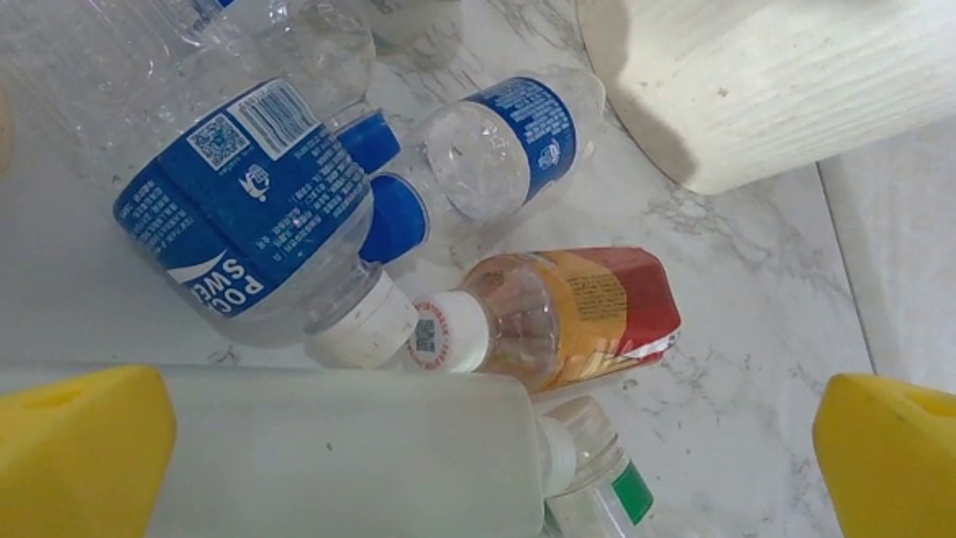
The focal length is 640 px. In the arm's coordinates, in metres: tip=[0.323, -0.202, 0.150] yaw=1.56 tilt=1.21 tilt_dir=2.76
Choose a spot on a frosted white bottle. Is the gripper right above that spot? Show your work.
Frosted white bottle: at (322, 484)
Spot straight below the gripper: (245, 464)
Gap right in the image: about 0.020 m
Gap up in the image: about -0.002 m
Image right, in the arm's axes = (cos(yaw), sin(yaw)) = (cos(1.56), sin(1.56)) = (0.011, 1.000)
Image up, in the arm's axes = (-sin(yaw), cos(yaw)) = (-1.000, 0.011)
Move = gap right * image right + gap up * image up = 0.020 * (0.011, 1.000) + (-0.002) * (-1.000, 0.011) = (0.002, 0.020) m
Goal = tip + move = (0.323, -0.202) + (0.002, 0.020) = (0.325, -0.182) m
Length of the move = sqrt(0.002^2 + 0.020^2) = 0.02010 m
Lined up (within 0.02 m)? 0.02010 >= 0.02, so no
